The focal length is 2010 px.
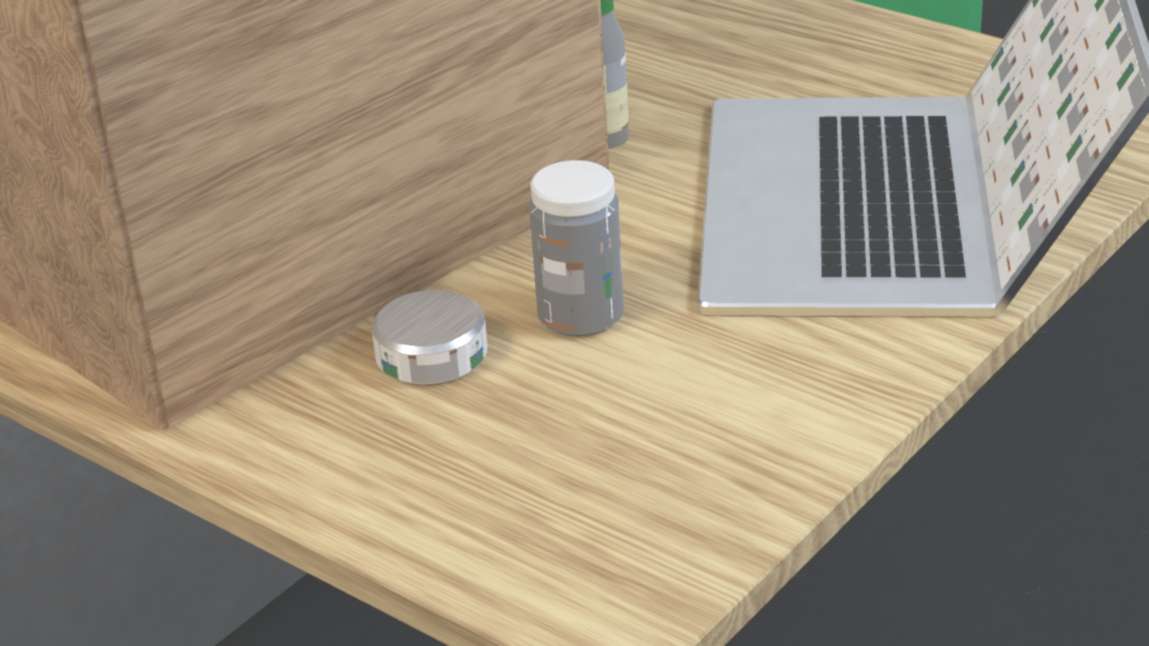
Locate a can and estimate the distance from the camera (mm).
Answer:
[429, 337], 1486 mm

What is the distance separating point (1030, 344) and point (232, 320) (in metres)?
1.853

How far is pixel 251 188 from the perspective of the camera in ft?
4.719

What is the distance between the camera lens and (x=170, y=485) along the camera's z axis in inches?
56.22

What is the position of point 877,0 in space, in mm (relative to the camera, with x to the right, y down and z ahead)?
(575, -612, 3814)

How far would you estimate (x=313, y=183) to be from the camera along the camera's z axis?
1.479 m

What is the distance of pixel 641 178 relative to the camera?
1.735 meters

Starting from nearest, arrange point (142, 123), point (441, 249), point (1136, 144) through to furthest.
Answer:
1. point (142, 123)
2. point (441, 249)
3. point (1136, 144)

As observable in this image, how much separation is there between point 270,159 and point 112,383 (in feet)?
0.693

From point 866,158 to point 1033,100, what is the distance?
0.156m

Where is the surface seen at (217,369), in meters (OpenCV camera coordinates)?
(-0.262, 0.034, 1.479)

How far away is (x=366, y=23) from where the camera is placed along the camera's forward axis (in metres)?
1.459

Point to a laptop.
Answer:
[921,178]

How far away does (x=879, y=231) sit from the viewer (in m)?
1.615

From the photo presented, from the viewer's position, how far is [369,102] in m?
1.489

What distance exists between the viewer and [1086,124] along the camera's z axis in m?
1.497

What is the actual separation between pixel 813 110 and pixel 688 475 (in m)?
0.520

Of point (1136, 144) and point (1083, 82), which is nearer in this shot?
point (1083, 82)

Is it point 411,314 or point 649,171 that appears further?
point 649,171
